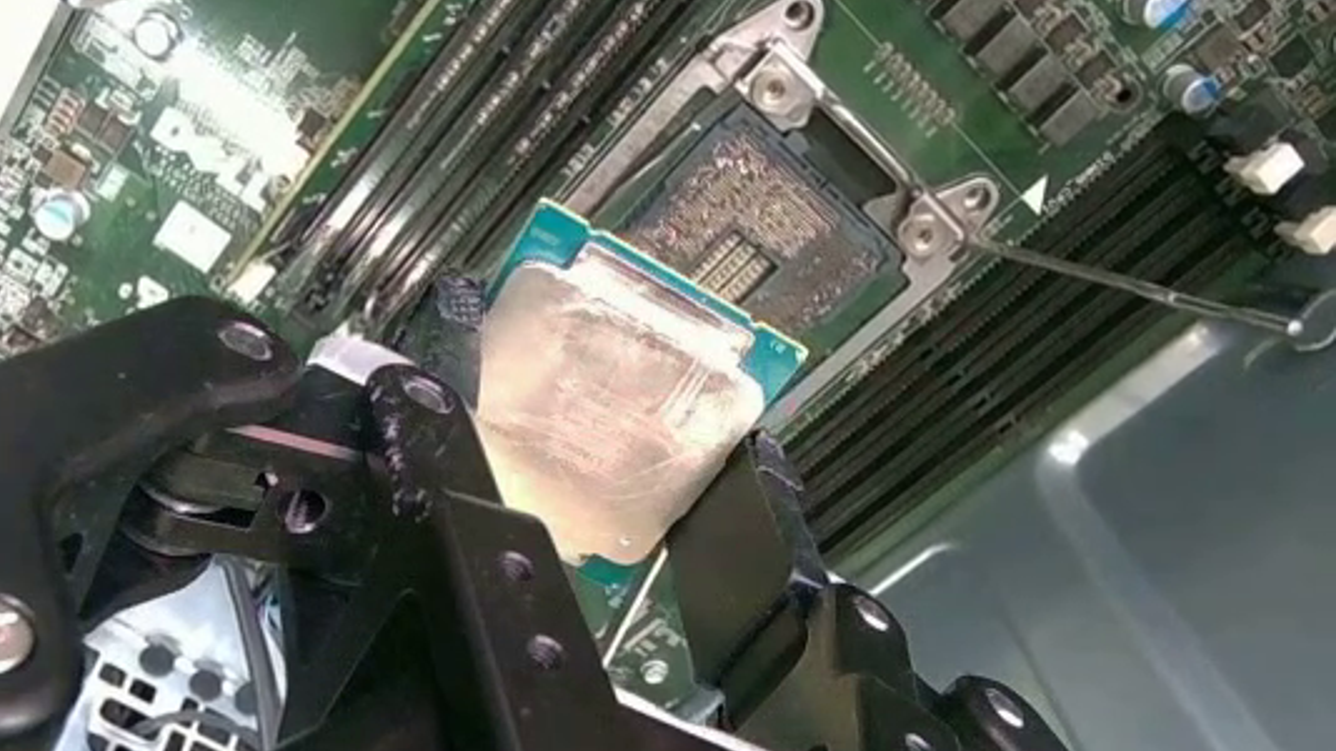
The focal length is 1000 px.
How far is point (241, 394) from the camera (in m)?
0.098
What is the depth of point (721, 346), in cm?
14.0
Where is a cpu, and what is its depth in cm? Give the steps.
Pixel: (624, 374)
Opposite edges: (481, 326), (715, 472)
Size in the image = √((715 − 481)² + (472 − 326)²) = 276 px
True size ≈ 4.1 cm
Distance from the camera = focal length × true size / size in the image = 1000 × 4.1 / 276 = 14.9 cm
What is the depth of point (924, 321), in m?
0.225
